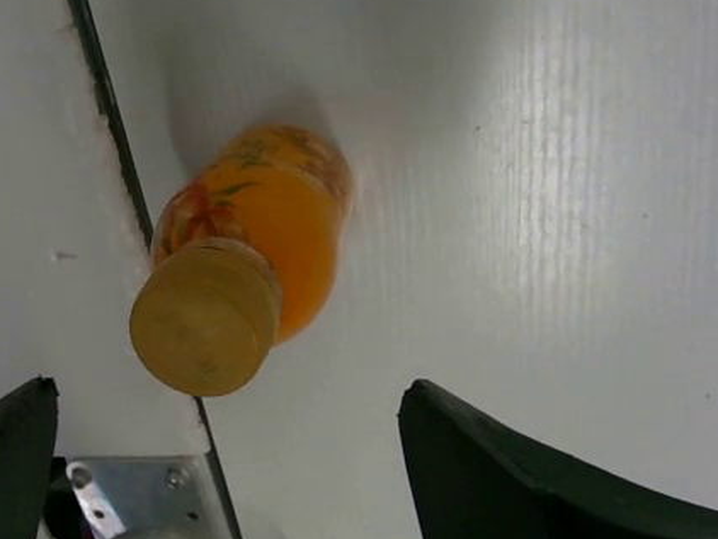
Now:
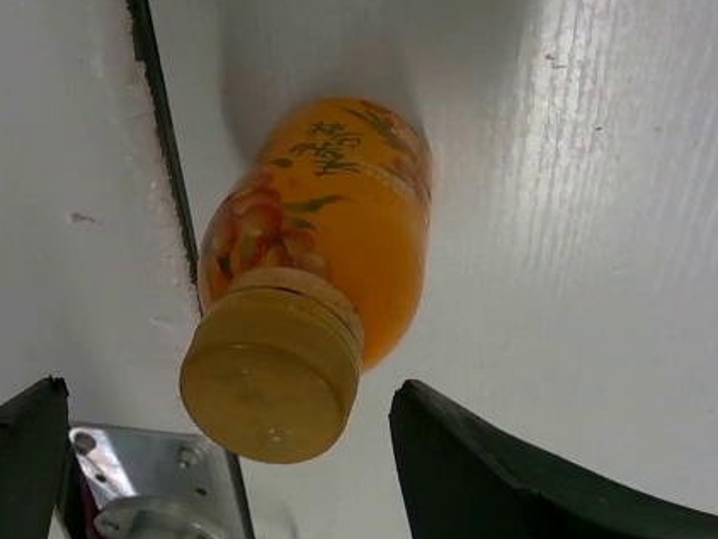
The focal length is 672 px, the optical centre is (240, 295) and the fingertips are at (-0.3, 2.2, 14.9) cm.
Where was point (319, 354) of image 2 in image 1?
[237, 292]
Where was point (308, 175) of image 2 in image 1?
[231, 171]
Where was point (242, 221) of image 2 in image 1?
[178, 210]
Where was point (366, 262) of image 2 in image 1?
[278, 231]
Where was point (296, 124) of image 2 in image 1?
[229, 146]
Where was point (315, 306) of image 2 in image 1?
[235, 259]
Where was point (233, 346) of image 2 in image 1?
[169, 290]
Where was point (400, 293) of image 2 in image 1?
[314, 264]
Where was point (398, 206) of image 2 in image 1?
[307, 192]
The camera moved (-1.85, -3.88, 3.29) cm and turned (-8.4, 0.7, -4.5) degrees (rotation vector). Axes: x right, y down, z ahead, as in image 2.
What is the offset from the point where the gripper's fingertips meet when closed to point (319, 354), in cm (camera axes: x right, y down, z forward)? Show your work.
Same point in image 1: (237, 292)
Lens distortion: small
With the camera's turn undone = (237, 292) rotated by (8.4, -0.7, 4.5) degrees = (233, 192)
Parallax in y = 192 - 354 = -162 px
Pixels from centre = 192 - 295 = -103 px
Depth = (focal length * move down - pixels from centre * move ahead) / parallax = (672 * (-3.88) - (-103) * 3.29) / (-162) = (-2607.36 - (-338.87)) / (-162) = -2268.49 / (-162) = 14.0 cm
Right of the camera = (x - centre x) * depth / focal length = (319 - 240) * 14.0 / 672 = 1.6 cm
Down from the camera = (y - centre y) * depth / focal length = (354 - 295) * 14.0 / 672 = 1.2 cm
Offset = (right, down, depth) - fingertips = (1.6, 1.2, 14.0) - (-0.3, 2.2, 14.9) = (1.9, -1.0, -0.9) cm
Would the fingertips close on that exact spot? maybe
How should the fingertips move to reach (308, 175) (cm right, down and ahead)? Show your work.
Same point in image 1: (231, 171)
Lens distortion: small
With the camera's turn undone = (231, 171) rotated by (8.4, -0.7, 4.5) degrees = (236, 65)
Parallax in y = 65 - 175 = -110 px
Pixels from centre = 65 - 295 = -230 px
Depth = (focal length * move down - pixels from centre * move ahead) / parallax = (672 * (-3.88) - (-230) * 3.29) / (-110) = (-2607.36 - (-756.7)) / (-110) = -1850.66 / (-110) = 16.8 cm
Right of the camera = (x - centre x) * depth / focal length = (308 - 240) * 16.8 / 672 = 1.7 cm
Down from the camera = (y - centre y) * depth / focal length = (175 - 295) * 16.8 / 672 = -3.0 cm
Offset = (right, down, depth) - fingertips = (1.7, -3.0, 16.8) - (-0.3, 2.2, 14.9) = (2.0, -5.2, 1.9) cm
Would the fingertips close on that exact spot? no
